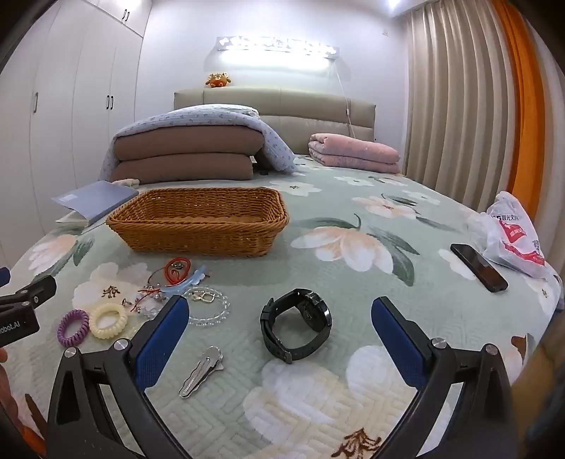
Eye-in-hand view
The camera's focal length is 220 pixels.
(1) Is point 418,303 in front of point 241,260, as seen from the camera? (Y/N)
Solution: Y.
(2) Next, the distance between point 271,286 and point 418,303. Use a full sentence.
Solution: The real-world distance between point 271,286 and point 418,303 is approximately 7.5 in.
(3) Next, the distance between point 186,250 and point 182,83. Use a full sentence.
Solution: In the real scene, point 186,250 and point 182,83 are separated by 80.4 in, point to point.
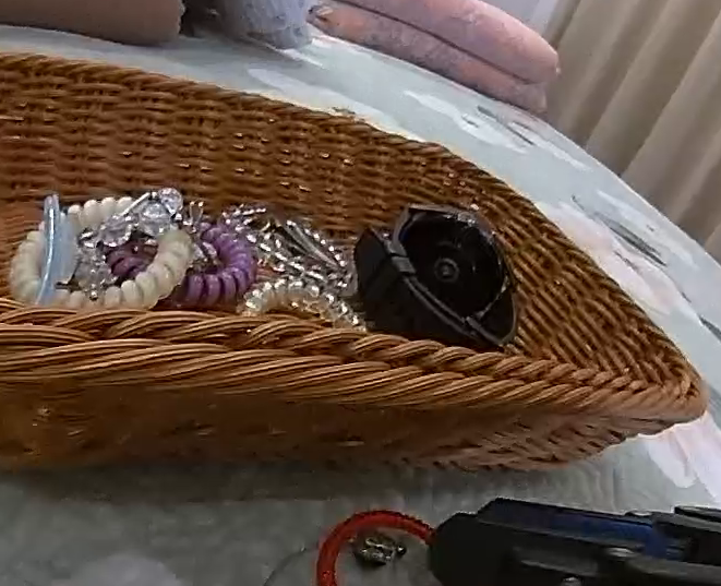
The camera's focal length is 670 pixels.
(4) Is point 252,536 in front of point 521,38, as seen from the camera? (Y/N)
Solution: Y.
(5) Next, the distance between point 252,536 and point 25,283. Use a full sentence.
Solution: The real-world distance between point 252,536 and point 25,283 is approximately 3.7 in.
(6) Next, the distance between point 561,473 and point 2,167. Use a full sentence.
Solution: In the real scene, point 561,473 and point 2,167 are separated by 9.6 in, point to point.
